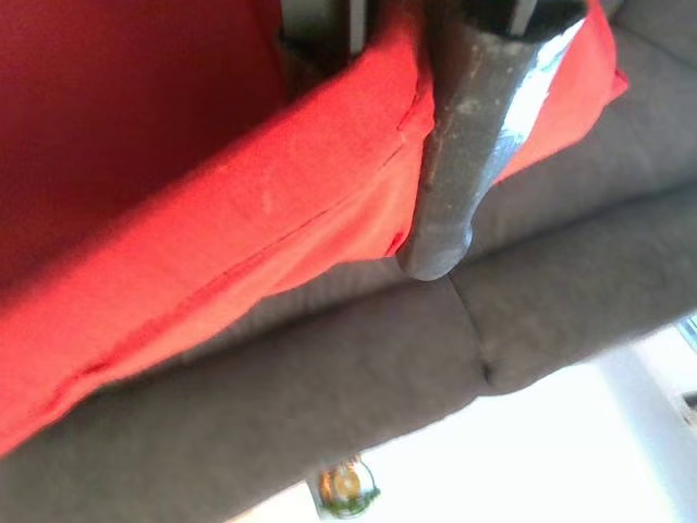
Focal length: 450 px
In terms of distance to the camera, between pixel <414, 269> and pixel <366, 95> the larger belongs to pixel <414, 269>.
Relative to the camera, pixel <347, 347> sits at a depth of 20.4 inches.
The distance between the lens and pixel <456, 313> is 21.8 inches.
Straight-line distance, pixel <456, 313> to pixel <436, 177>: 20.0 inches.
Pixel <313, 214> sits 2.4 inches from the camera.
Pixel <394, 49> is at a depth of 2.5 inches.
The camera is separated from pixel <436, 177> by 2.6 inches.
